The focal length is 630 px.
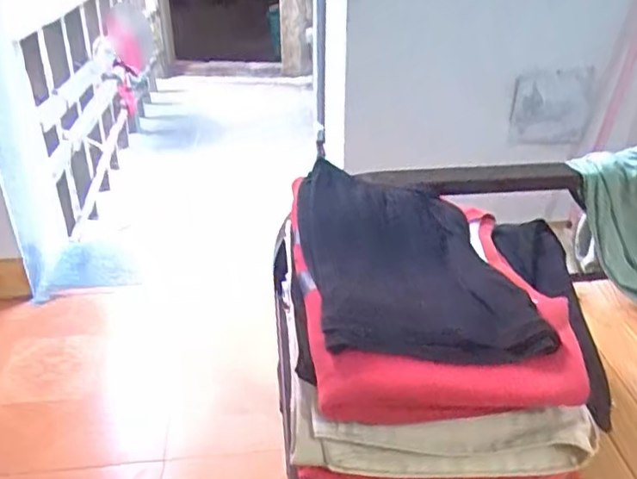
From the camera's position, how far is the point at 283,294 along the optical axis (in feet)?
2.62

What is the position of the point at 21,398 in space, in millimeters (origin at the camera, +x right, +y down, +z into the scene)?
(-551, 295, 1164)

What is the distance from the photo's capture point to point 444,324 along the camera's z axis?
0.47m

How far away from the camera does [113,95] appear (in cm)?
229.8

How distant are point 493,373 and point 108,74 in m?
2.08

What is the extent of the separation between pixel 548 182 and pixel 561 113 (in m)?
0.68

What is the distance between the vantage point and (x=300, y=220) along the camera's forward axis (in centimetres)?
64.9

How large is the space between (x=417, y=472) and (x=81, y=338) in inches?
39.86

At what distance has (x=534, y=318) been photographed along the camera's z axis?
0.48 meters

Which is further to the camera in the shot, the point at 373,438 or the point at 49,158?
the point at 49,158

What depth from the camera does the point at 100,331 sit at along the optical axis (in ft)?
4.40

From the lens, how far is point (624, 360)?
0.70 metres

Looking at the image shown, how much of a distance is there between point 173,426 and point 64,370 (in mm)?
261

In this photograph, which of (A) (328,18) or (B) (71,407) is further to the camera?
(A) (328,18)

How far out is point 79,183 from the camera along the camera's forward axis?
198.8cm

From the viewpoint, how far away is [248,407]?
119.2 cm

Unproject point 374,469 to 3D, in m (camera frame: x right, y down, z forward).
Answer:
(0.042, 0.173, 0.470)

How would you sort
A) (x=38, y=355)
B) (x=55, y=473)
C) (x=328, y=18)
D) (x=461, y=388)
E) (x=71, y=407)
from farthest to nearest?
1. (x=328, y=18)
2. (x=38, y=355)
3. (x=71, y=407)
4. (x=55, y=473)
5. (x=461, y=388)

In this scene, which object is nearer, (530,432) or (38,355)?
(530,432)

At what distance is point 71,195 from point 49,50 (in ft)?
2.29

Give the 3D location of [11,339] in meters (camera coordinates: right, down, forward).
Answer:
(-0.637, 0.206, 1.300)

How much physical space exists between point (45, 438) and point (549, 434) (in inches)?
35.53

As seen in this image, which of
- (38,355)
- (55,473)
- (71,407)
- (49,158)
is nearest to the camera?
(55,473)
